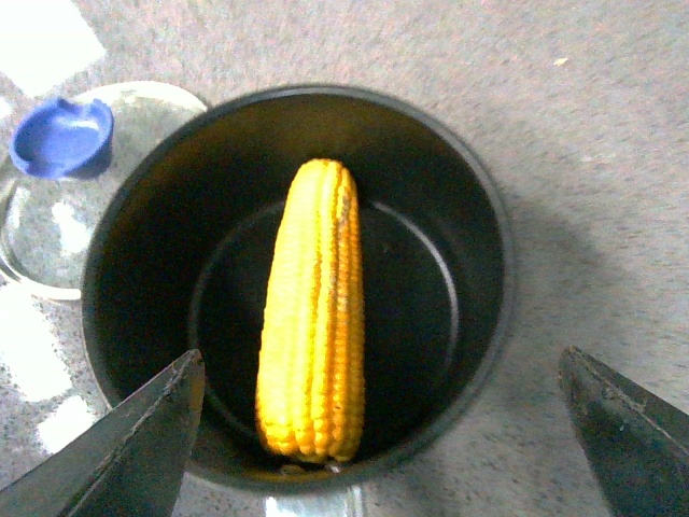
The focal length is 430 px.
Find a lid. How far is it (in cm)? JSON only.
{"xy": [58, 189], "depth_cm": 29.7}
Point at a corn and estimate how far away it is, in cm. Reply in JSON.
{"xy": [309, 388], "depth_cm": 18.1}
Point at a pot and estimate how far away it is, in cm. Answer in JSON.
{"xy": [180, 253], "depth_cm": 23.5}
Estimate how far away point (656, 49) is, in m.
0.309
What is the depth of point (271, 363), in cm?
18.9
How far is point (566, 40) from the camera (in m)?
0.320
